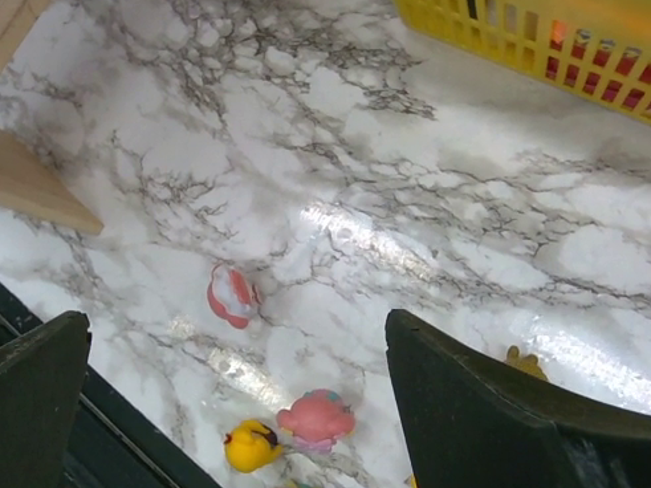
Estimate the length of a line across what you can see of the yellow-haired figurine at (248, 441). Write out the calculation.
Physical size ≈ 3.5 cm
Endpoints: (240, 426), (261, 465)
Size in the image = √((261 - 240)² + (465 - 426)²) = 44 px
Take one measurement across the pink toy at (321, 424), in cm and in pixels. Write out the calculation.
Physical size ≈ 4.1 cm
Endpoints: (299, 399), (336, 441)
Size in the image = √((336 - 299)² + (441 - 399)²) = 56 px
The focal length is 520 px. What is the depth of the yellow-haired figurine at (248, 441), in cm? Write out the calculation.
Depth = focal length × physical size / size in the image = 520 × 3.5 / 44 = 41.4 cm
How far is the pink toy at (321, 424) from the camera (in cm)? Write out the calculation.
Depth = focal length × physical size / size in the image = 520 × 4.1 / 56 = 38.1 cm
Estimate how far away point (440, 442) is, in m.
0.105
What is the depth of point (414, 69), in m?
0.466
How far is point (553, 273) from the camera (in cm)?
39.8
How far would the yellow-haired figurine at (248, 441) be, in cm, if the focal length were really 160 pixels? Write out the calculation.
Depth = focal length × physical size / size in the image = 160 × 3.5 / 44 = 12.7 cm
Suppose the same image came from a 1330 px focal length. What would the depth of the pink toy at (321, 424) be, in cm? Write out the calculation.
Depth = focal length × physical size / size in the image = 1330 × 4.1 / 56 = 97.4 cm
